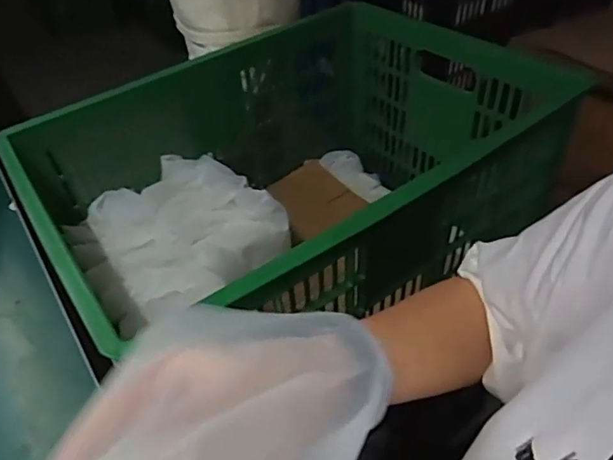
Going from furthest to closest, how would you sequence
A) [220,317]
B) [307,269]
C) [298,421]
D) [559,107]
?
1. [559,107]
2. [307,269]
3. [220,317]
4. [298,421]

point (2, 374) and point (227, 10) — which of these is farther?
point (227, 10)

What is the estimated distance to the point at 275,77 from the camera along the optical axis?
0.89 metres

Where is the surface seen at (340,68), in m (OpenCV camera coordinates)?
(0.058, -0.288, 0.904)

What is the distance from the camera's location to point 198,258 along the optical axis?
0.70 meters

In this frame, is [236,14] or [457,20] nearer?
[236,14]

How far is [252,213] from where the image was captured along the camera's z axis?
0.74 m

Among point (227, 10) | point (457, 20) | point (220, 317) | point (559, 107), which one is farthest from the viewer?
point (457, 20)

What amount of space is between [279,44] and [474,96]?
324 millimetres

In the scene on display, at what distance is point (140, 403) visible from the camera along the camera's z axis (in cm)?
24.5

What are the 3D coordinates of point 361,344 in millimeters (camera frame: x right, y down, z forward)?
(32, 67, 303)

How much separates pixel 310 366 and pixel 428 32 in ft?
2.18

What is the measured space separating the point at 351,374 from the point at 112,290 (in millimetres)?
457

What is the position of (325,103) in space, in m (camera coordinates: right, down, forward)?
(0.034, -0.241, 0.962)

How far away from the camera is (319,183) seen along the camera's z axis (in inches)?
37.71

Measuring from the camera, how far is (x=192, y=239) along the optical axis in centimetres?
74.4

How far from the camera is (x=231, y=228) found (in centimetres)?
72.3

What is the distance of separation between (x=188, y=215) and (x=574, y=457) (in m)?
0.62

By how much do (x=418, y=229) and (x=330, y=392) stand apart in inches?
13.03

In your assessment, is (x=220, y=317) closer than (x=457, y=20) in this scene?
Yes

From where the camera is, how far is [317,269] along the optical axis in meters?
0.49

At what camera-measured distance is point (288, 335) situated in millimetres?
298

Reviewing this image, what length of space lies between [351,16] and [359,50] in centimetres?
6.2
